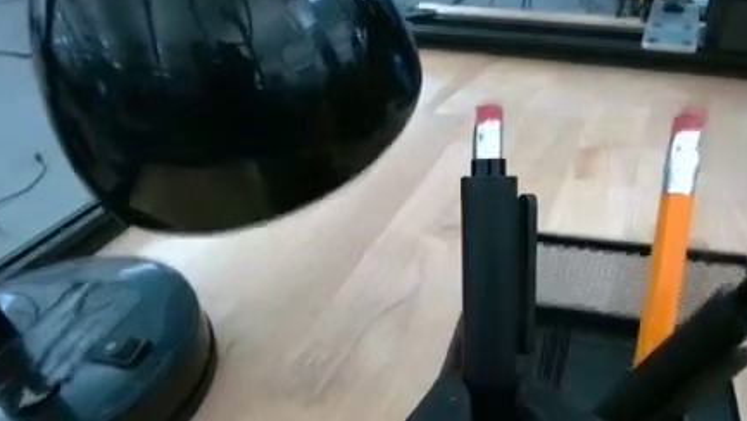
Fill the blank with left or right so the sentence is correct for the camera view: 'The gripper is not to the ___ of the orange pencil at (673,238).'
right
Suppose the picture is drawn on a screen starting at its bottom row. Which shows up first, the black pen at (708,345) or the orange pencil at (673,238)?
the black pen
